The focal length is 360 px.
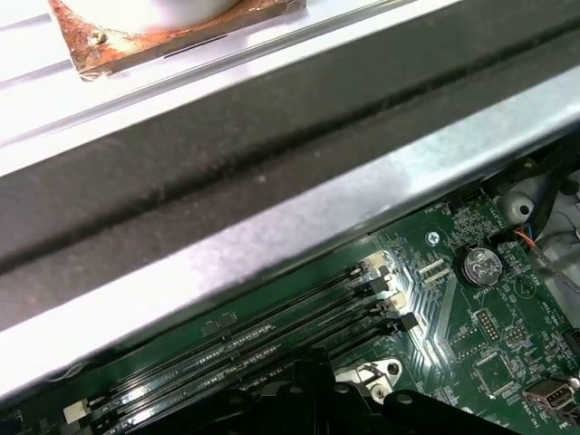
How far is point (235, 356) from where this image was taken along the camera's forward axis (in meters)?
0.169

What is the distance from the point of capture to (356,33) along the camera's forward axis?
24.5 cm

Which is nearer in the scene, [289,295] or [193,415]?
[193,415]

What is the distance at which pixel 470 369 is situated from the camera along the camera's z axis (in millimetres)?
176

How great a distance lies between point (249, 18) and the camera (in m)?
0.237

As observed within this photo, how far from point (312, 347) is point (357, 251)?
0.053 metres

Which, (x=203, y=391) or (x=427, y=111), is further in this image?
(x=203, y=391)

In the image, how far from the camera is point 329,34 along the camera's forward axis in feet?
0.797

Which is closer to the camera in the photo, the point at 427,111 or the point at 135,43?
the point at 427,111

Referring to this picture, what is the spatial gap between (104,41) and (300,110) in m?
0.241

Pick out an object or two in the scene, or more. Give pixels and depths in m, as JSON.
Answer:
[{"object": "case wall", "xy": [273, 227], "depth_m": 0.035}]

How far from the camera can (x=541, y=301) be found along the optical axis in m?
0.187

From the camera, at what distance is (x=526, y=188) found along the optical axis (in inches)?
8.74

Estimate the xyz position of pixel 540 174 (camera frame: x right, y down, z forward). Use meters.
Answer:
(0.158, -0.030, 0.224)

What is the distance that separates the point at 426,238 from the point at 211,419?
0.471ft

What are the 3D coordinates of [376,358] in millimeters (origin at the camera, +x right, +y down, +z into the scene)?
(42, 67, 174)

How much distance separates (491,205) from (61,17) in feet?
0.932

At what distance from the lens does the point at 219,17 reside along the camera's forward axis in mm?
232
